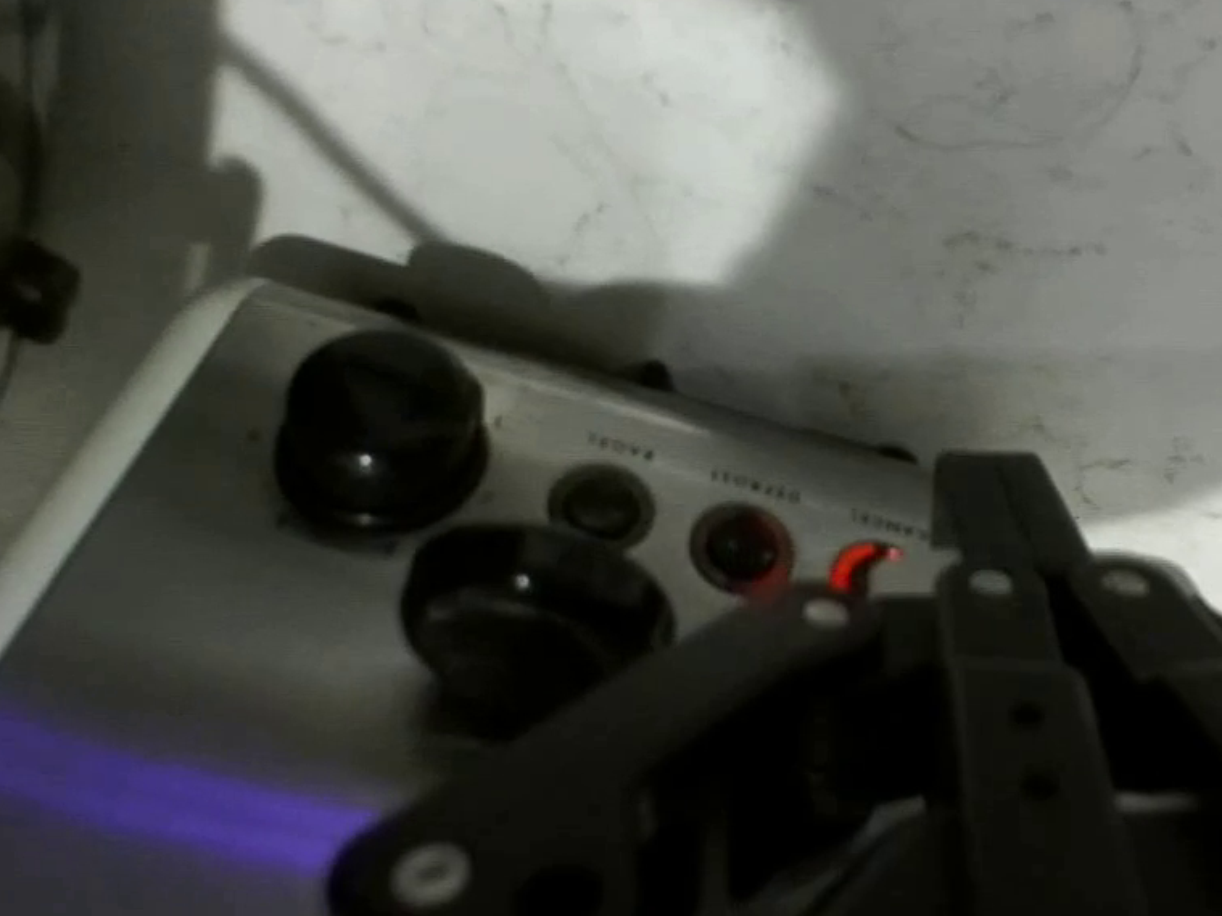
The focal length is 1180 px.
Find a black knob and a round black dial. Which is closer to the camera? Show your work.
Black knob: pixel (527, 618), depth ≈ 13.9 cm
Round black dial: pixel (379, 435), depth ≈ 16.2 cm
Comparison: 13.9 < 16.2
Answer: black knob
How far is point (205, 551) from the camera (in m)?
0.162
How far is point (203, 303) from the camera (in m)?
0.188
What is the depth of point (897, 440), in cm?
23.0
